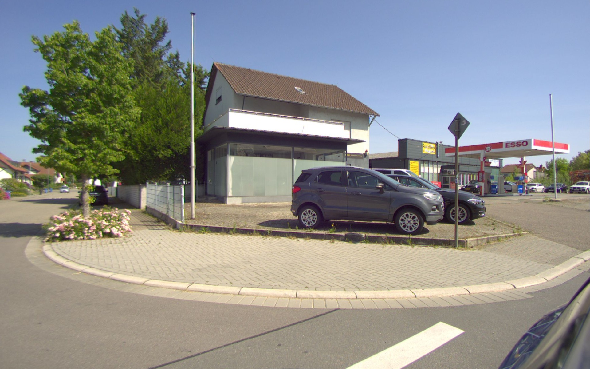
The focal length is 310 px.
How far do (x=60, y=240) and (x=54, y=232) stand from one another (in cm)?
26

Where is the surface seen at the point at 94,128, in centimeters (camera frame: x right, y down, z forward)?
(-545, -141, 845)

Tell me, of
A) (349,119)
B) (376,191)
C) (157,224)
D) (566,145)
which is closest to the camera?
(376,191)

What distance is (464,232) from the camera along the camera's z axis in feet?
24.7

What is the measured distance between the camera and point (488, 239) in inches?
277

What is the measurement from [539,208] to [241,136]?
14632 mm

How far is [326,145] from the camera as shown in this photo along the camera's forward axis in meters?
18.1

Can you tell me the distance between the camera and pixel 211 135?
637 inches

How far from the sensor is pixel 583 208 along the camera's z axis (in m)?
14.7

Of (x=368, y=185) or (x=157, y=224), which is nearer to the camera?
(x=368, y=185)

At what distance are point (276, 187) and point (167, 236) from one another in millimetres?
8722

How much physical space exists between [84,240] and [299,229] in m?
5.72

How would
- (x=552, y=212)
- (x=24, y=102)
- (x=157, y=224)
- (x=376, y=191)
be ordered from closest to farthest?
(x=376, y=191), (x=24, y=102), (x=157, y=224), (x=552, y=212)

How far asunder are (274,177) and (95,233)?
31.4 feet

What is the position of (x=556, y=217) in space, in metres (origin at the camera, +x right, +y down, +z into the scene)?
(10.07, 1.32, 11.55)

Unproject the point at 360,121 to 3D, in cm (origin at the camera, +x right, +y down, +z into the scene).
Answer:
(559, -459, 2453)

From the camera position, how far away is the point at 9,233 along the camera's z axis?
944 centimetres

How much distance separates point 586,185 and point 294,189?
5119cm

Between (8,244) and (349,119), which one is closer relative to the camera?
(8,244)

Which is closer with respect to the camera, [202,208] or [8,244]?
[8,244]

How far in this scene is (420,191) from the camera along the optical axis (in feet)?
23.7

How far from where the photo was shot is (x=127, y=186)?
23471 millimetres

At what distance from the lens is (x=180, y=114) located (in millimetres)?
18029
